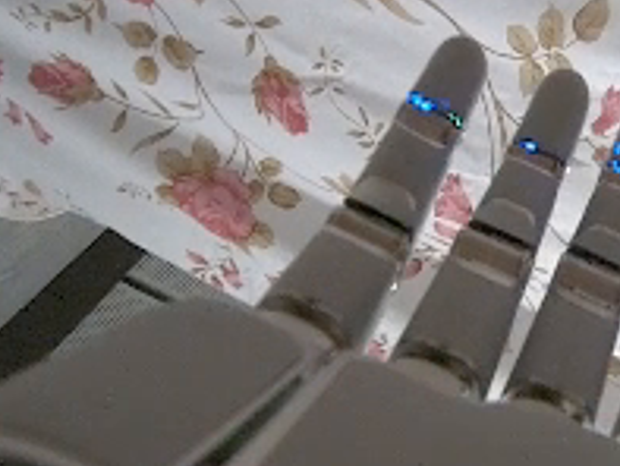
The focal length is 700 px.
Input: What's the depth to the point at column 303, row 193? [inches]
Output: 20.9 in.
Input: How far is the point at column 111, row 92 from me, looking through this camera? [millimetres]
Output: 557 mm.
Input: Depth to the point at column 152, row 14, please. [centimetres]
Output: 51.6 cm.
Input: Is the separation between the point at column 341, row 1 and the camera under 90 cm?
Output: Yep.
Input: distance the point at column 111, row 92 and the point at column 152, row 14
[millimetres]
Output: 67 mm.
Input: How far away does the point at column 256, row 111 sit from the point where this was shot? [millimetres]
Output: 512 mm.
